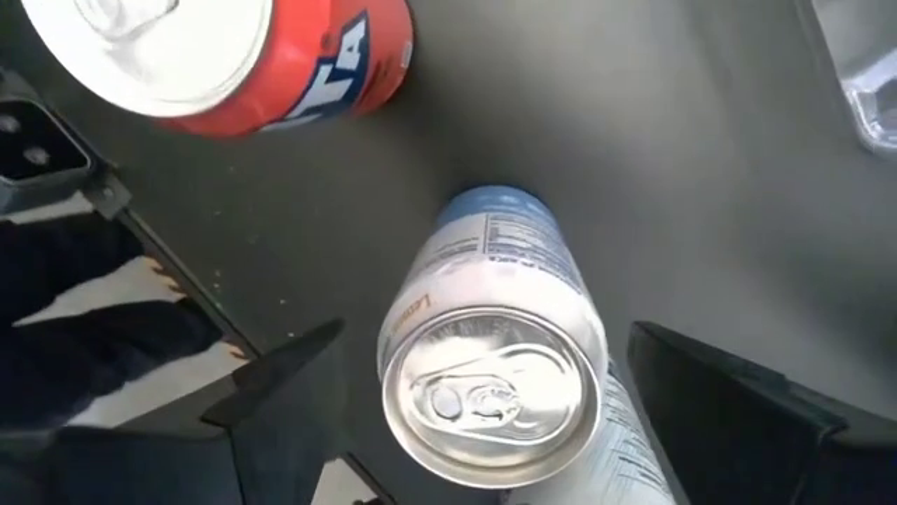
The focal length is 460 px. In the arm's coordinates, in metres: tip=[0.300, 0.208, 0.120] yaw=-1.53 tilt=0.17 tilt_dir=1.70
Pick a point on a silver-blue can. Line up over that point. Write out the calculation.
Silver-blue can: pixel (494, 368)
Spot straight below the gripper: (495, 326)
Gap right in the picture ≈ 0.000 m
Gap up in the picture ≈ -0.013 m
Picture right, in the arm's axes = (cos(yaw), sin(yaw)) = (cos(-1.53), sin(-1.53)) = (0.041, -0.999)
Picture up, in the arm's axes = (-sin(yaw), cos(yaw)) = (0.999, 0.041)
Move = gap right × picture right + gap up × picture up = 0.000 × (0.041, -0.999) + (-0.013) × (0.999, 0.041) = (-0.013, -0.001) m
Goal = tip + move = (0.300, 0.208) + (-0.013, -0.001) = (0.287, 0.207) m
Length of the move = √((-0.013)² + (-0.001)²) = 0.013 m
Lined up before the move (within 0.02 m)? 0.013 < 0.02, so yes
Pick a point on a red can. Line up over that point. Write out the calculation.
Red can: pixel (231, 58)
Spot straight below the gripper: (495, 326)
Gap right in the picture ≈ -0.057 m
Gap up in the picture ≈ 0.061 m
Picture right, in the arm's axes = (cos(yaw), sin(yaw)) = (cos(-1.53), sin(-1.53)) = (0.041, -0.999)
Picture up, in the arm's axes = (-sin(yaw), cos(yaw)) = (0.999, 0.041)
Move = gap right × picture right + gap up × picture up = -0.057 × (0.041, -0.999) + 0.061 × (0.999, 0.041) = (0.059, 0.059) m
Goal = tip + move = (0.300, 0.208) + (0.059, 0.059) = (0.359, 0.267) m
Length of the move = √(0.059² + 0.059²) = 0.083 m
Lined up before the move (within 0.02 m)? 0.083 ≥ 0.02, so no
